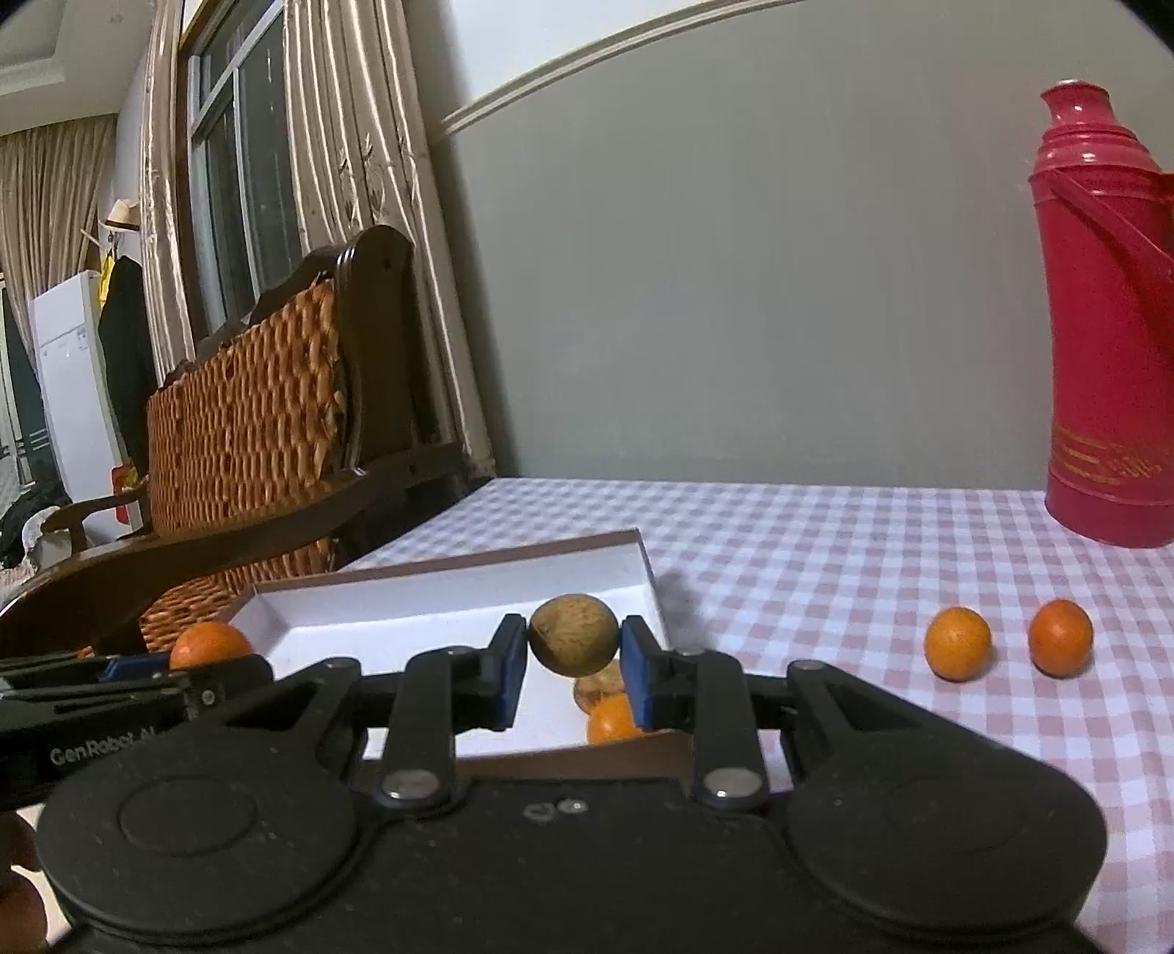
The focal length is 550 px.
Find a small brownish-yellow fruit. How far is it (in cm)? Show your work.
Position in the image: (572, 630)
Endpoints: (573, 594), (573, 676)
Size in pixels = 676 - 594 = 82 px
Physical size ≈ 2.2 cm
Depth = focal length · physical size / size in pixels = 550 · 2.2 / 82 = 14.8 cm
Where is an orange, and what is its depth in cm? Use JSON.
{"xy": [960, 647], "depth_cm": 21.4}
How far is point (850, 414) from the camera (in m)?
0.51
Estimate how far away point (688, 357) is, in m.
0.60
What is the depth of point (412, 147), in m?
0.65
